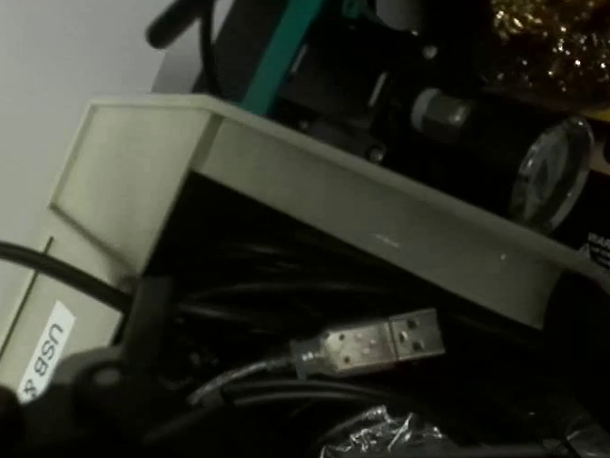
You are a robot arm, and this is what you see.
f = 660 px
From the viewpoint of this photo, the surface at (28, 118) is 22 inches away.
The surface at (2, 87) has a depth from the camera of 21 inches.
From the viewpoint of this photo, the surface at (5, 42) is 21 inches away.
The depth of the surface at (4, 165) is 22 inches.
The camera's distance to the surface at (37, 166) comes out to 23 inches.
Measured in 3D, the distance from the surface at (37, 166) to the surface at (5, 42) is 4 inches.
